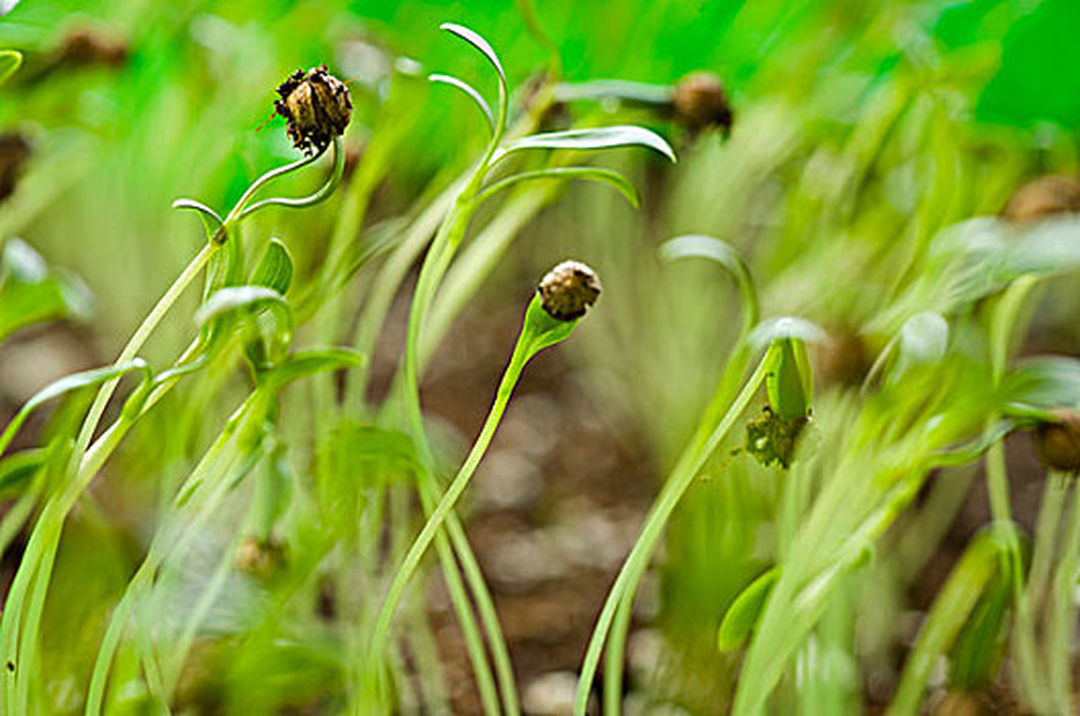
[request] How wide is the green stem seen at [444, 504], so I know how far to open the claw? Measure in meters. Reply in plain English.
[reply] Something like 0.001 m.
